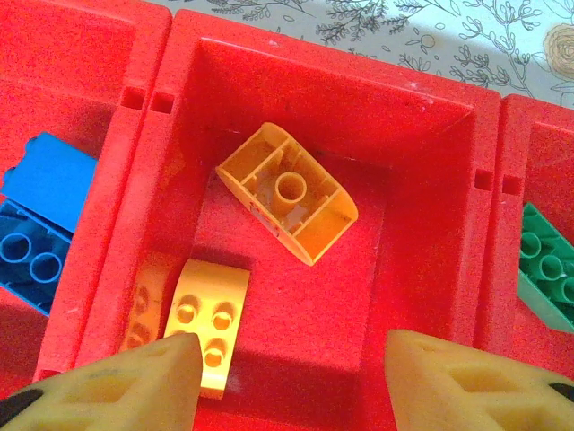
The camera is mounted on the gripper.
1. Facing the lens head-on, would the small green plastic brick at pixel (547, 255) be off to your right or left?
Left.
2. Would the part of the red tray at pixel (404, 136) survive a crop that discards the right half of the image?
No.
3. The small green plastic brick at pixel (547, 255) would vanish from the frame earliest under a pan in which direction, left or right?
Left.
